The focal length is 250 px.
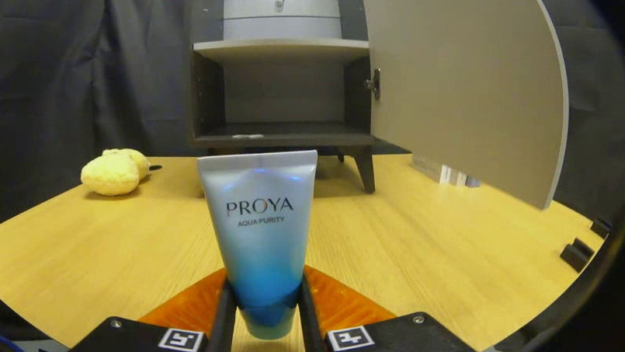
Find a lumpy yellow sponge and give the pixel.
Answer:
(113, 172)

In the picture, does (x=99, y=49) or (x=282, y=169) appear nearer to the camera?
(x=282, y=169)

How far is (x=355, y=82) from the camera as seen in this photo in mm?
552

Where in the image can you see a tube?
[259, 235]

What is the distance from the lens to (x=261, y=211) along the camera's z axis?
9.4cm

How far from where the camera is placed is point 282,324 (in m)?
0.123

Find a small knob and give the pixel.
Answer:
[372,85]

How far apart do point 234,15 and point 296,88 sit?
32.2 centimetres

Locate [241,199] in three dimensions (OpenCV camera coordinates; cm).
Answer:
(-2.6, 1.0, 9.1)

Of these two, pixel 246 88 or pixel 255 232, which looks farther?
pixel 246 88

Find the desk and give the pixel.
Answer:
(93, 242)

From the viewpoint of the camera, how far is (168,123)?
851 mm

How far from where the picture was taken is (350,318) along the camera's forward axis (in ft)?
0.284

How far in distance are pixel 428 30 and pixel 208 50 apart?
1.231 feet

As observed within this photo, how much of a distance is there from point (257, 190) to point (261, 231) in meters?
0.019

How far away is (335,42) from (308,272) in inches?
17.40

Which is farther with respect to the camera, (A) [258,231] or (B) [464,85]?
(B) [464,85]

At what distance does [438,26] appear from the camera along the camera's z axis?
8.37 inches

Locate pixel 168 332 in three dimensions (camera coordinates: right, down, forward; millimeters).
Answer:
(-46, 64, 61)

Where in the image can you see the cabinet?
[202, 87]

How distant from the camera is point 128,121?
809mm

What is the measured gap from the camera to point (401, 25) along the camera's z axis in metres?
0.292
